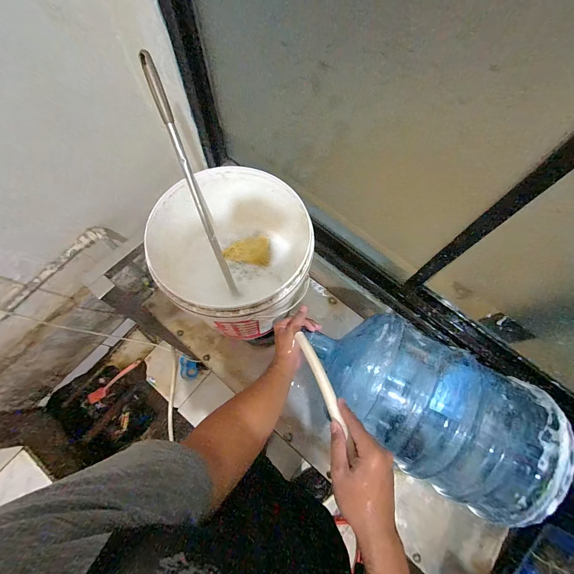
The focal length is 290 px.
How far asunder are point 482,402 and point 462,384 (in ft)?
0.118

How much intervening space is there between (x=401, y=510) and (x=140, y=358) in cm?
128.4

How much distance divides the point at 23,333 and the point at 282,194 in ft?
3.407

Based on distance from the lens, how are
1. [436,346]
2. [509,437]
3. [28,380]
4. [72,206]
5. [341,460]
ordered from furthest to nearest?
[28,380], [72,206], [436,346], [509,437], [341,460]

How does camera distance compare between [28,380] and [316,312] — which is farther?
[28,380]

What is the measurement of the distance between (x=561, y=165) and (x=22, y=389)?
1616 mm

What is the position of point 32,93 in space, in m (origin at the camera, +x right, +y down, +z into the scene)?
(-0.616, -0.468, 0.709)

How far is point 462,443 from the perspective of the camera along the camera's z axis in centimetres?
46.5

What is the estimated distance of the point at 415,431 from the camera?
47.7 centimetres

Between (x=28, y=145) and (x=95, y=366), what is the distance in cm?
95.1

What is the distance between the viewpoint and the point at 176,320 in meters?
0.803

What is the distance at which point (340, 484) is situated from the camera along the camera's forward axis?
0.359 metres

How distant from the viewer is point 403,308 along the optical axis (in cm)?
80.4

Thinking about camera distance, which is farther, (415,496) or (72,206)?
(72,206)

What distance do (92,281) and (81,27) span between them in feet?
2.392

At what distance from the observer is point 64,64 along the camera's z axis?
72.8 cm

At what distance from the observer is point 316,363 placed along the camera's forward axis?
0.486 m

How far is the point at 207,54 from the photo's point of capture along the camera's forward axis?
2.036ft

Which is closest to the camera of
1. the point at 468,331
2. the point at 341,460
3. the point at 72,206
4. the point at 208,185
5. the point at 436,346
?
the point at 341,460

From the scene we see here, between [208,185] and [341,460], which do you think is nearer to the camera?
[341,460]

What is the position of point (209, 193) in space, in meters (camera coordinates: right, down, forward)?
(-0.166, -0.201, 0.627)

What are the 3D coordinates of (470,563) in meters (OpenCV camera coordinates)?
(0.384, 0.578, 0.611)

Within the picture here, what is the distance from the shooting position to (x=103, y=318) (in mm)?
1172
